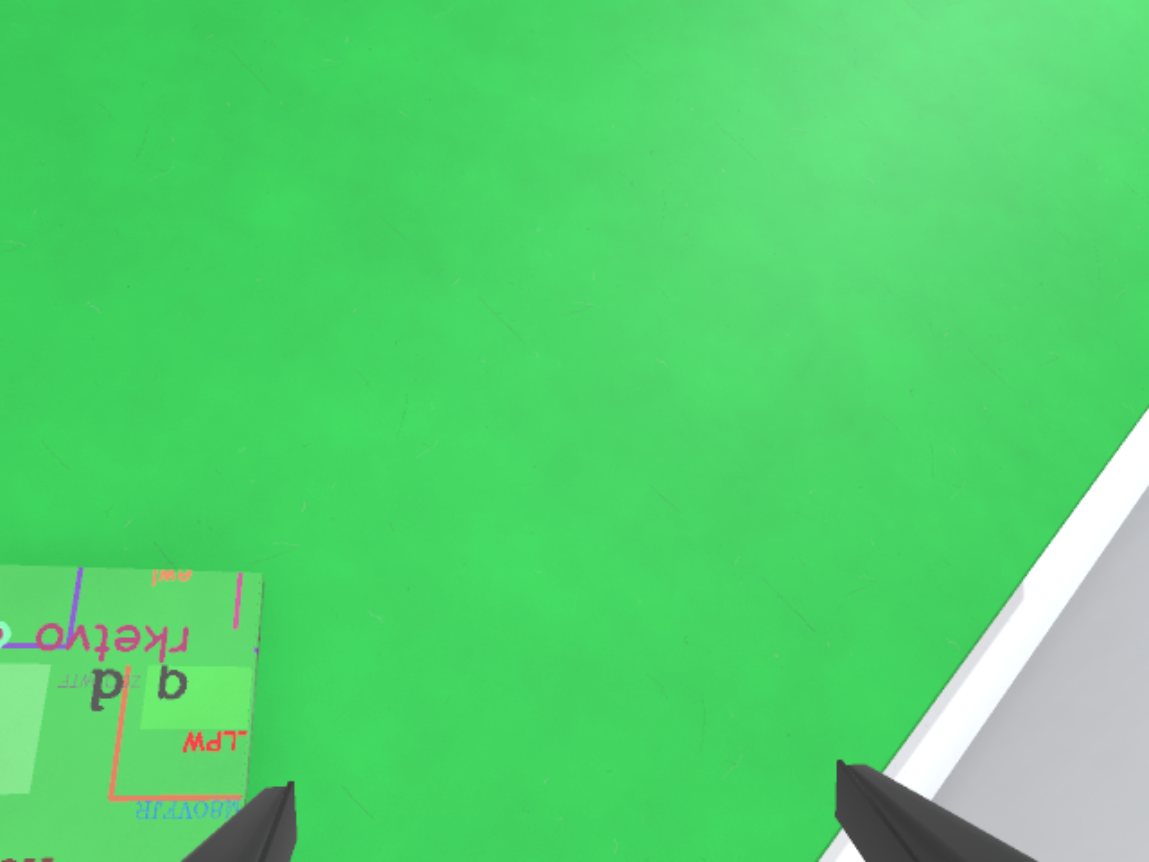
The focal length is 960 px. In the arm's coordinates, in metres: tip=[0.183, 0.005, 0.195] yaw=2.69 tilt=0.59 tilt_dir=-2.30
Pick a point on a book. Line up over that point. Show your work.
Book: pixel (42, 715)
Going straight down, the gripper lands at: (391, 835)
Gap right in the picture ≈ -0.126 m
Gap up in the picture ≈ 0.044 m
Picture right, in the arm's axes = (cos(yaw), sin(yaw)) = (cos(2.69), sin(2.69)) = (-0.900, 0.436)
Picture up, in the arm's axes = (-sin(yaw), cos(yaw)) = (-0.436, -0.900)
Move = gap right · picture right + gap up · picture up = -0.126 · (-0.900, 0.436) + 0.044 · (-0.436, -0.900) = (0.094, -0.095) m
Goal = tip + move = (0.183, 0.005) + (0.094, -0.095) = (0.277, -0.090) m
Length of the move = √(0.094² + (-0.095)²) = 0.134 m
Lined up already (within 0.02 m)? 0.134 ≥ 0.02, so no
